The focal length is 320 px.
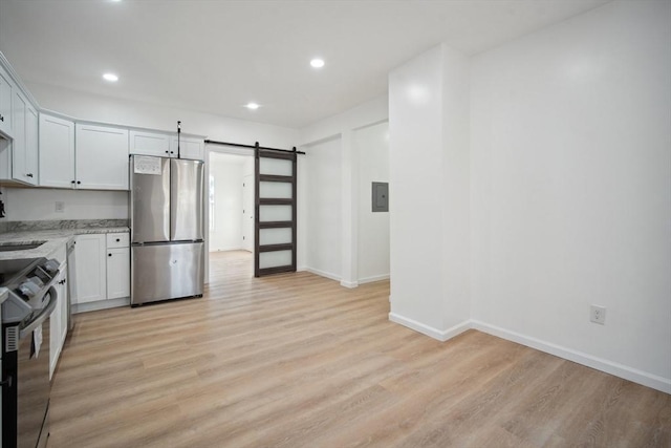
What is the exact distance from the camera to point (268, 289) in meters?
4.72

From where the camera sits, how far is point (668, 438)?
168cm

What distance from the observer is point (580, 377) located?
2.28 meters

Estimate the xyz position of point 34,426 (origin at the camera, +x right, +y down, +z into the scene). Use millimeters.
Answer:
(-1206, 809, 1289)

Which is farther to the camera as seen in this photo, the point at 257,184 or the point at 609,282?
the point at 257,184

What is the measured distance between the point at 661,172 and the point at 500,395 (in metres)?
1.79

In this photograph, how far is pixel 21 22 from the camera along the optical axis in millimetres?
2543

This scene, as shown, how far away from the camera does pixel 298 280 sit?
527 centimetres

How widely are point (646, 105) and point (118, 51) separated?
4288mm

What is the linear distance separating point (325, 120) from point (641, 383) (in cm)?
475

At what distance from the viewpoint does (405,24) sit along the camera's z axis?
2615mm

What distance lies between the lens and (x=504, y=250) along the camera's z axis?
294 cm

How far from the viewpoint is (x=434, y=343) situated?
284 centimetres

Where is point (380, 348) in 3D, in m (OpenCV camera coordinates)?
(0.38, 1.06, 2.73)

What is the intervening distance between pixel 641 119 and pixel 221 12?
3.09m

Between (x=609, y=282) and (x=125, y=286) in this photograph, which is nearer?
(x=609, y=282)

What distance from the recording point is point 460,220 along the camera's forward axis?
3102 mm

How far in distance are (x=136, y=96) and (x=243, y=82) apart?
1547 millimetres

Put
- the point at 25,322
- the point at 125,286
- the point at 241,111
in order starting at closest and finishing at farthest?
the point at 25,322 → the point at 125,286 → the point at 241,111

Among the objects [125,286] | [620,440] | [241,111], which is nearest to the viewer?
[620,440]

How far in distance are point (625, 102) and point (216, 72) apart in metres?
3.64

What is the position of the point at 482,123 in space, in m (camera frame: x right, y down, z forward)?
(1.40, -0.96, 3.07)

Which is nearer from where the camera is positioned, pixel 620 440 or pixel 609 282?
pixel 620 440
